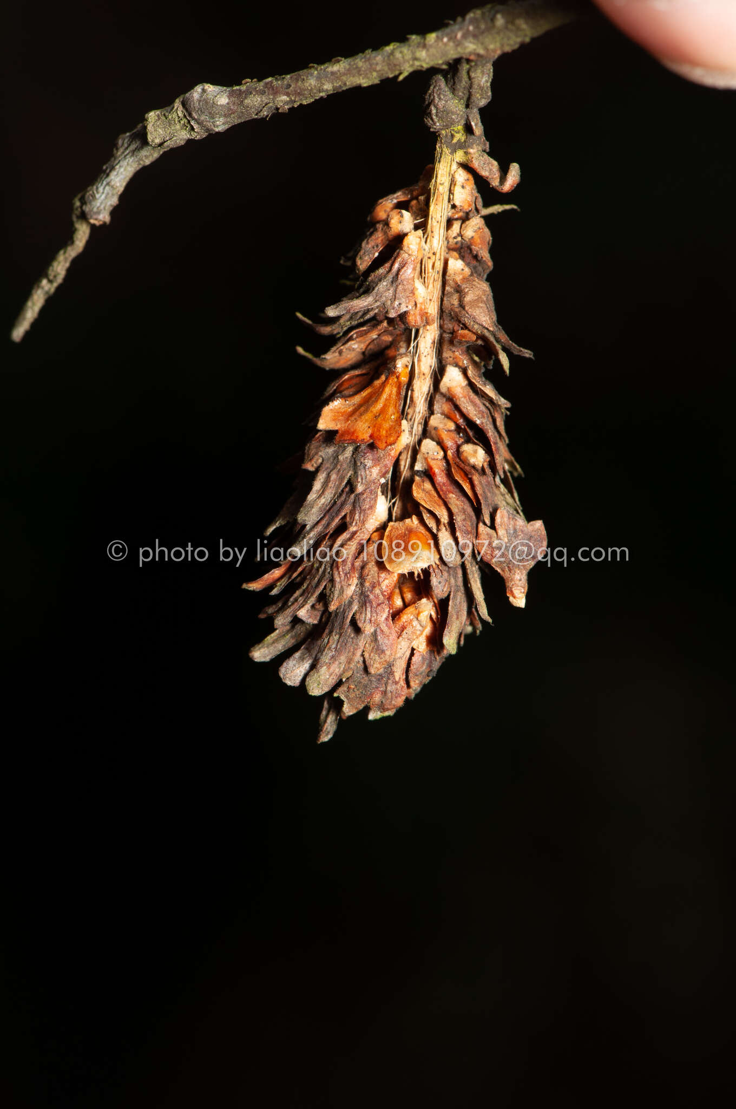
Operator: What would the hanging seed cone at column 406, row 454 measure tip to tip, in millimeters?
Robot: 37
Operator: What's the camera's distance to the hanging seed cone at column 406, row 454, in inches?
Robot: 2.5
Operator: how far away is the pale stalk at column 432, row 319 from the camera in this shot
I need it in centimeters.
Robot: 6.1
